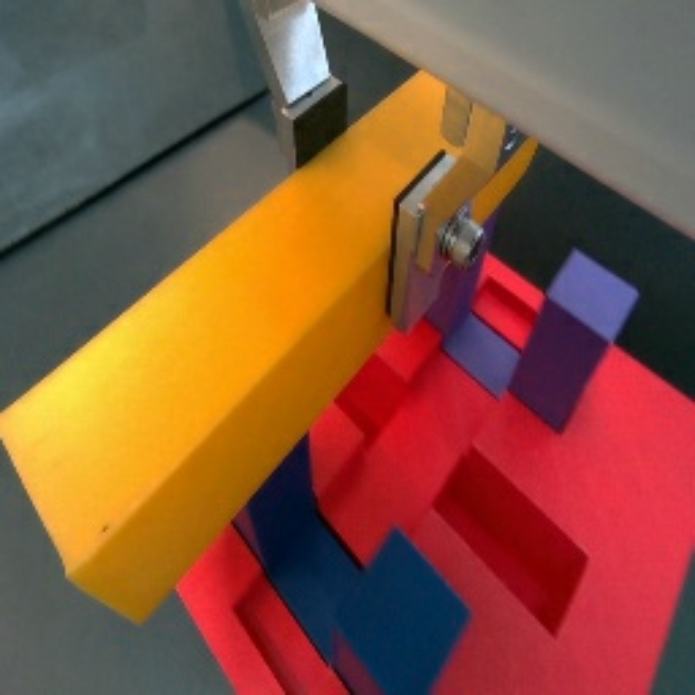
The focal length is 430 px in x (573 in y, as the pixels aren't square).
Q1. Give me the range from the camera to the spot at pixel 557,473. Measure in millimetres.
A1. 204 millimetres

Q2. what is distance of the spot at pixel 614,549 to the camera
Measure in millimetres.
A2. 187 millimetres

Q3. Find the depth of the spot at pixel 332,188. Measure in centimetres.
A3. 12.8 centimetres

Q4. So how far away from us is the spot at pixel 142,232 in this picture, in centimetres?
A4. 36.5 centimetres

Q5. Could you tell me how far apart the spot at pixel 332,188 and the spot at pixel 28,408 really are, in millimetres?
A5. 88 millimetres

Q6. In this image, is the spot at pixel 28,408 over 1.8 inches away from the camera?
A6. Yep

